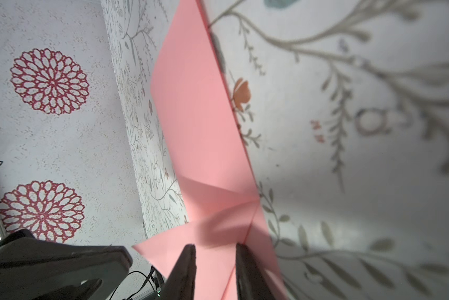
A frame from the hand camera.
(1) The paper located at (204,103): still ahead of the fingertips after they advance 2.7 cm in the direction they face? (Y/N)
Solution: Y
